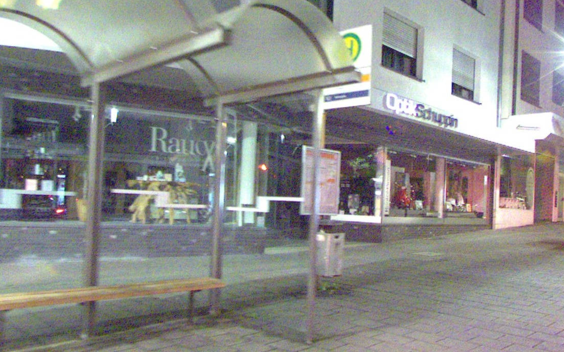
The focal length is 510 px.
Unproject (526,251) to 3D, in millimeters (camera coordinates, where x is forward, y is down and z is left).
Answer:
(12128, 1643, -5380)

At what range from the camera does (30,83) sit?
317 inches

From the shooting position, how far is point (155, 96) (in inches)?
360

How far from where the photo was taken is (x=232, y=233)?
9.99 meters

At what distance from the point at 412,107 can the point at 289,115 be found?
307 cm

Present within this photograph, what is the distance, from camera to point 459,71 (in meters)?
17.4

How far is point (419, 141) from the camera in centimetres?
1509

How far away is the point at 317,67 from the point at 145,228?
5545mm

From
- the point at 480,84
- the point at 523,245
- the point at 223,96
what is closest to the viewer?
the point at 223,96

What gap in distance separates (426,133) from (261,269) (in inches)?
333

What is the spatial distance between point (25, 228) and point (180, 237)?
275cm

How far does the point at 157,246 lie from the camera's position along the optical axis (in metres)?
9.12

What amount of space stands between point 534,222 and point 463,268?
14428mm

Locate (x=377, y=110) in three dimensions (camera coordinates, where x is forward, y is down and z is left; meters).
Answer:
(11.48, -1.36, -2.02)

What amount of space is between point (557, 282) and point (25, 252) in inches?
327

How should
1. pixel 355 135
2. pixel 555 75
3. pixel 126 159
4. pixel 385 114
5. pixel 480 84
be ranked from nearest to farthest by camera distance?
pixel 385 114 < pixel 355 135 < pixel 126 159 < pixel 480 84 < pixel 555 75

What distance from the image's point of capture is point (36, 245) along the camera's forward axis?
8.04m

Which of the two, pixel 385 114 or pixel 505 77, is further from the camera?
pixel 505 77

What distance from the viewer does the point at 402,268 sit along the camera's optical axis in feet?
29.6

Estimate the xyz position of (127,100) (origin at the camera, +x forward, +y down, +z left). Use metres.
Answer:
(8.94, -1.32, 2.79)

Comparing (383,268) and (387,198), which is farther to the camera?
(387,198)

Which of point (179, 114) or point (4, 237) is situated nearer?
point (4, 237)

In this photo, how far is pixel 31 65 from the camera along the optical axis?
26.2 feet
